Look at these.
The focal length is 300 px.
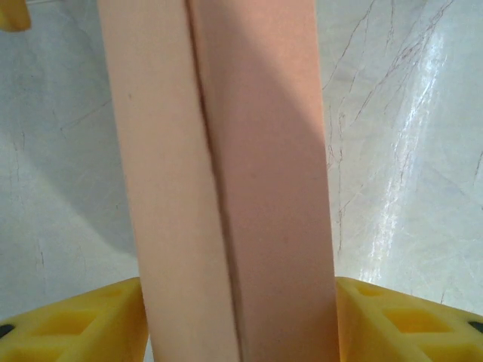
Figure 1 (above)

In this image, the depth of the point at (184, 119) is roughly 0.063 metres.
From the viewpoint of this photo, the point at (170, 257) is 0.074 metres away.
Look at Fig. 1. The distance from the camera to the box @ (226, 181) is 0.061 metres.
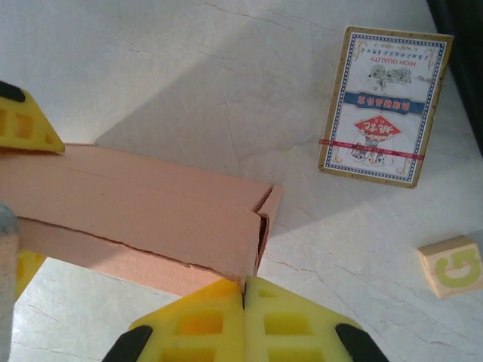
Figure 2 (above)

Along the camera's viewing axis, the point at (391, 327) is 0.205 metres out.
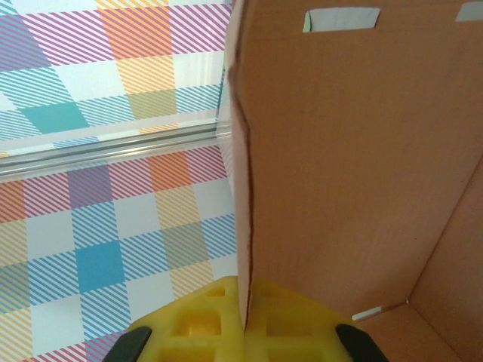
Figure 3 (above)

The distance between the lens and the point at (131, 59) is 0.461 metres.
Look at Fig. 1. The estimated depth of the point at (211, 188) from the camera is 0.062 metres.
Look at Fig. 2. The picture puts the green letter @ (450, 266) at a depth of 0.180 metres.
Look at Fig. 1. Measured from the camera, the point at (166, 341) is 0.080 metres away.
